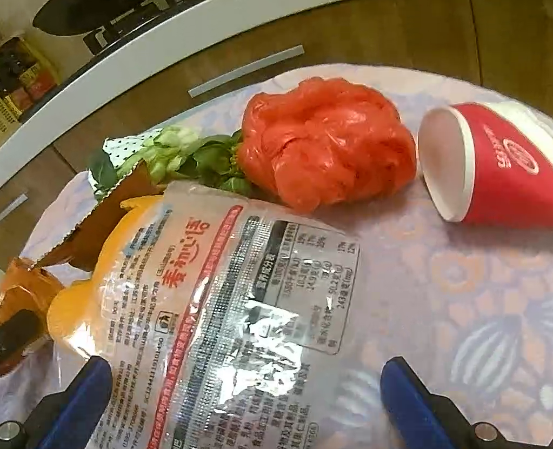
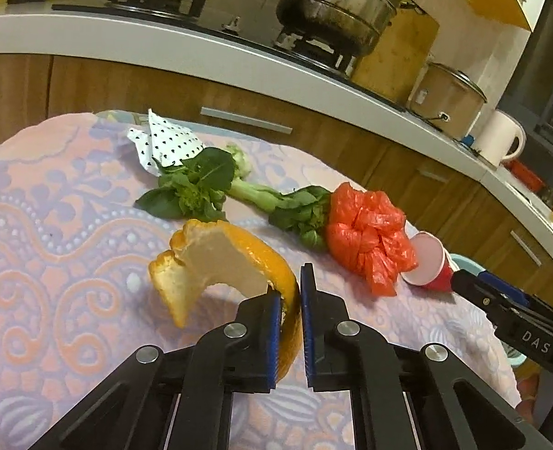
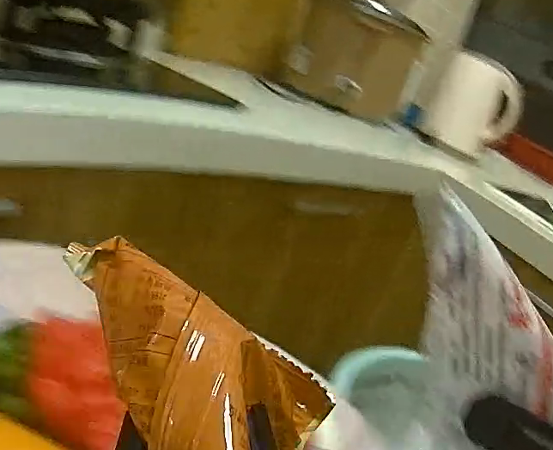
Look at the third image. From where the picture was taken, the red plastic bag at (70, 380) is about 23.2 centimeters away.
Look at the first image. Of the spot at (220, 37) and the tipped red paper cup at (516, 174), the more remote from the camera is the spot at (220, 37).
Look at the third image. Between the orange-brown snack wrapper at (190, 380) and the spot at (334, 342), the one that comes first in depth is the orange-brown snack wrapper at (190, 380).
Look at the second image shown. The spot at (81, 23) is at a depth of 20.4 centimeters.
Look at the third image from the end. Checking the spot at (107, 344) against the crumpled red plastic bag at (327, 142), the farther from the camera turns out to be the crumpled red plastic bag at (327, 142).
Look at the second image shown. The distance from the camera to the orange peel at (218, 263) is 12.0 centimeters.
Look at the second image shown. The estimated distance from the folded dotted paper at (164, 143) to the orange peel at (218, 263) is 14.6 centimeters.
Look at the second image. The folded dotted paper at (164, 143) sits 21.7 centimeters from the camera.
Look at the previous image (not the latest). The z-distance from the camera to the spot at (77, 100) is 27.8 centimeters.
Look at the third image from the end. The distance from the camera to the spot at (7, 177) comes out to 40.7 centimeters.
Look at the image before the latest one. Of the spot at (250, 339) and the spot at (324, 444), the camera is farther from the spot at (324, 444).
